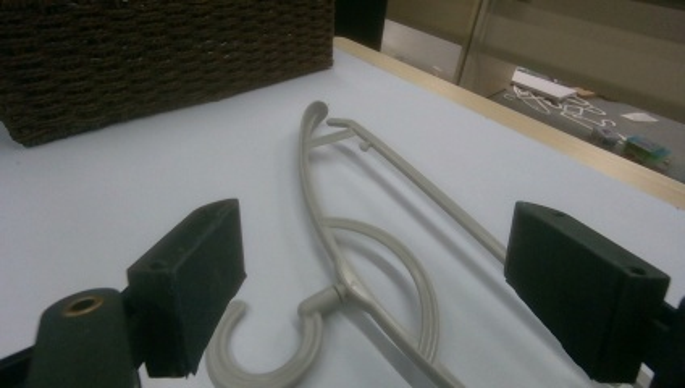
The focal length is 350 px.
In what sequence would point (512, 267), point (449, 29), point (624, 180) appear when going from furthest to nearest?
point (449, 29), point (624, 180), point (512, 267)

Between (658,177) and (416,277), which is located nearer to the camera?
(416,277)

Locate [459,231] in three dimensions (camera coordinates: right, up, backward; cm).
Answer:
(9.2, -3.0, -27.5)

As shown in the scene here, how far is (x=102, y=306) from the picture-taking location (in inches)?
2.38

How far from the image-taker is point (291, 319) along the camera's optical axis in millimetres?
211

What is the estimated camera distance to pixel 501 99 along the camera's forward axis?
2.062 metres

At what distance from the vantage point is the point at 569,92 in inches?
83.69

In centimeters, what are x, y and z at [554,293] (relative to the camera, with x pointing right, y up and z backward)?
(5.0, -2.3, -8.2)

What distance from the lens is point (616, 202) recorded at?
1.032ft

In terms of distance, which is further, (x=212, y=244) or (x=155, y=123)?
(x=155, y=123)

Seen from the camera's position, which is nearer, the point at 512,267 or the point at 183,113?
the point at 512,267

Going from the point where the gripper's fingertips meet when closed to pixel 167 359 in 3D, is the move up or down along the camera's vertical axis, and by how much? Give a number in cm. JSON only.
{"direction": "down", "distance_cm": 2.6}

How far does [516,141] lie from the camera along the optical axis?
1.273 feet

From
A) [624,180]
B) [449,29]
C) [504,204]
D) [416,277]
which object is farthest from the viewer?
[449,29]

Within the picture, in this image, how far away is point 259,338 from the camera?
0.201m

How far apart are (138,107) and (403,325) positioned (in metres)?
0.342

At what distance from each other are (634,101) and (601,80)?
0.452 feet

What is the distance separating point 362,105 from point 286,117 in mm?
96

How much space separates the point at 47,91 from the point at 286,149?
0.219m

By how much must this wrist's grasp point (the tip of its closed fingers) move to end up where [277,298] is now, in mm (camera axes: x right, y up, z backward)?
(-50, -59, -109)

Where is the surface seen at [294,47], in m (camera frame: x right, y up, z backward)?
(-0.061, 0.191, -0.457)

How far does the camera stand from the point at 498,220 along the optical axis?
288 millimetres

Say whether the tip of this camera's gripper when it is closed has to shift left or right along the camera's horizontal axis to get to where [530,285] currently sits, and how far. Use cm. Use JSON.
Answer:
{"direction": "right", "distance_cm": 4.0}

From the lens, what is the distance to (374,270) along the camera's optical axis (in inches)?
9.50

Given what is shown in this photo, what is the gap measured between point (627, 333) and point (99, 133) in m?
0.422

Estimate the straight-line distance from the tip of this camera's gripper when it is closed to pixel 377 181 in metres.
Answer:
0.207
